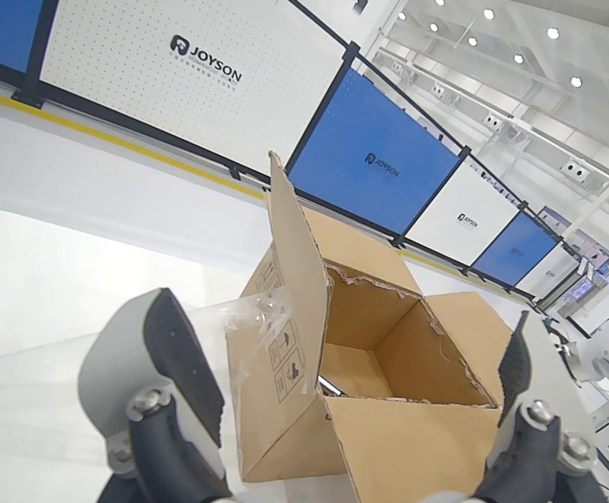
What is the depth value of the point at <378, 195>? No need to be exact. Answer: about 118 in
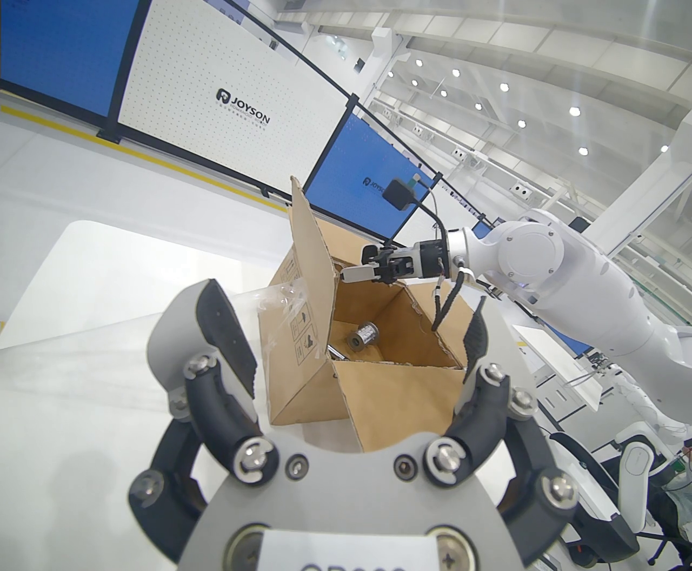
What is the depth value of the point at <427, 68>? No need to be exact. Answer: about 243 in
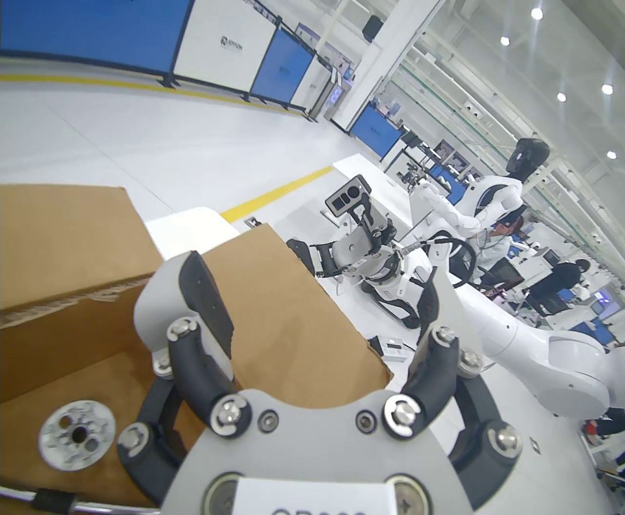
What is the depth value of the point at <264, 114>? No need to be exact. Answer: about 132 in
